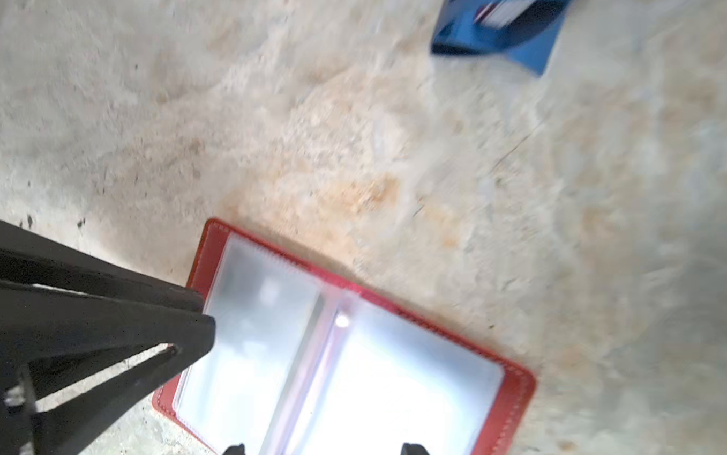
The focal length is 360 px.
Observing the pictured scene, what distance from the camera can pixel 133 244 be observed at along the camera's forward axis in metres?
0.196

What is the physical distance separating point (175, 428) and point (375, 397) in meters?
0.116

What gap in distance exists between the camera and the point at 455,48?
161 millimetres

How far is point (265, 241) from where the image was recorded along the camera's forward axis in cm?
17.6

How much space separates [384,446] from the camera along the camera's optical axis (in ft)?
0.502

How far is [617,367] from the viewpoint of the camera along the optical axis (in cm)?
14.1

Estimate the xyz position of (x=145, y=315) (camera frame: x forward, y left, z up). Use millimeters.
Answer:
(116, 76, -29)

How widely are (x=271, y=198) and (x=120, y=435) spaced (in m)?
0.161

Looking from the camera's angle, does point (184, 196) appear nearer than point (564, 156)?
No

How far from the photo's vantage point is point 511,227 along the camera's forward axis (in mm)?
152

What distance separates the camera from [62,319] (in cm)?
9.4

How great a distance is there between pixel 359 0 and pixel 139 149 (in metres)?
0.140

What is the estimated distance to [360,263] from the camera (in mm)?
164

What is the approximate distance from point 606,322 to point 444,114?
0.318 ft

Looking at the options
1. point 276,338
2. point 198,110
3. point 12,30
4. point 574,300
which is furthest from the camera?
point 12,30

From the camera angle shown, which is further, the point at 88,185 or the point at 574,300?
the point at 88,185

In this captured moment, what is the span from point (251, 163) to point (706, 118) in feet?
0.584

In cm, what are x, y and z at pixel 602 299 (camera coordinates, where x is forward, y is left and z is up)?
(14.4, -8.7, -2.6)

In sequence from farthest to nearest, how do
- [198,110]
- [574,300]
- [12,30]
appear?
[12,30]
[198,110]
[574,300]

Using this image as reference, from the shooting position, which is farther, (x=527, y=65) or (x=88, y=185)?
(x=88, y=185)

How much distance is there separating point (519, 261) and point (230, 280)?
13.4 cm

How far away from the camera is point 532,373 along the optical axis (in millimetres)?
146

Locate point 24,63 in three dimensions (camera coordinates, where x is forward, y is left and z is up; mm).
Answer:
(226, 227, 103)
